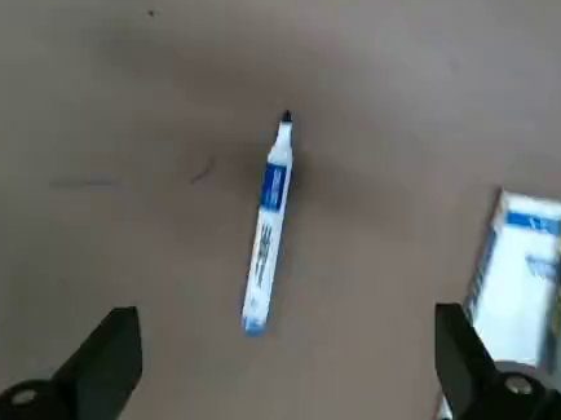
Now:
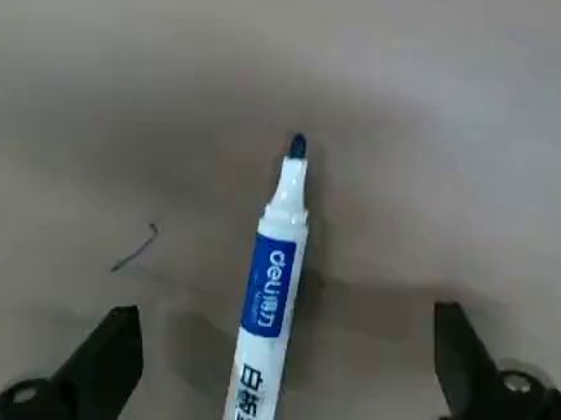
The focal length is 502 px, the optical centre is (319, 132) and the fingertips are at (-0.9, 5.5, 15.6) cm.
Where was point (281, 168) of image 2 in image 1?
[278, 128]
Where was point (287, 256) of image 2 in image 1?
[282, 173]
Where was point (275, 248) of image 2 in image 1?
[276, 169]
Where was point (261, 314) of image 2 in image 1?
[270, 200]
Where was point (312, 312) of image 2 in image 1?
[299, 186]
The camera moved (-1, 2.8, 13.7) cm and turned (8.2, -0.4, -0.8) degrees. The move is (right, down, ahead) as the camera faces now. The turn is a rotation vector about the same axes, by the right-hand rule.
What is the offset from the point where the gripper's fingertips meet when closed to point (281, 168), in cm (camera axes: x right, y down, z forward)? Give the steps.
Same point in image 1: (278, 128)
Lens distortion: small
With the camera's turn undone = (278, 128) rotated by (-8.2, 0.4, 0.8) degrees = (281, 200)
Shift in y = 200 − 168 = 32 px
Pixels from centre = 200 − 132 = 68 px
Depth = (focal length × move down − pixels from centre × move ahead) ÷ shift = (502 × 2.8 − 68 × 13.7) ÷ 32 = (1405.6 − 931.6) ÷ 32 = 474 ÷ 32 = 14.8 cm
Right of the camera = (x − centre x) × depth ÷ focal length = (281 − 319) × 14.8 ÷ 502 = -1.1 cm
Down from the camera = (y − centre y) × depth ÷ focal length = (168 − 132) × 14.8 ÷ 502 = 1.1 cm
Offset = (right, down, depth) − fingertips = (-1.1, 1.1, 14.8) − (-0.9, 5.5, 15.6) = (-0.2, -4.4, -0.8) cm
Would closing now pinch that exact spot? no
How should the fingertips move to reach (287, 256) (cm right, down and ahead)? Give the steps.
Same point in image 1: (282, 173)
Lens distortion: small, but the parallax is too slight for a reliable depth
Estimated depth ≈ 14.2 cm
Right of the camera = (x − centre x) × depth ÷ focal length = (287 − 319) × 14.2 ÷ 502 = -0.9 cm
Down from the camera = (y − centre y) × depth ÷ focal length = (256 − 132) × 14.2 ÷ 502 = 3.5 cm
Offset = (right, down, depth) − fingertips = (-0.9, 3.5, 14.2) − (-0.9, 5.5, 15.6) = (0.0, -2.0, -1.4) cm
Would closing now pinch that exact spot? no
